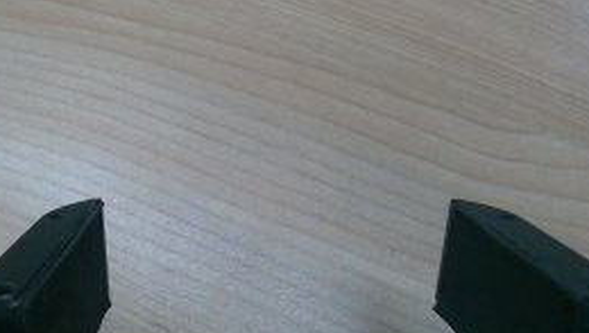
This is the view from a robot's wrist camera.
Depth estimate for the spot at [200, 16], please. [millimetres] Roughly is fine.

169 mm

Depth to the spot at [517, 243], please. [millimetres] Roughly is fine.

82 mm

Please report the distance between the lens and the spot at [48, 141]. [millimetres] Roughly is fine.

144 mm

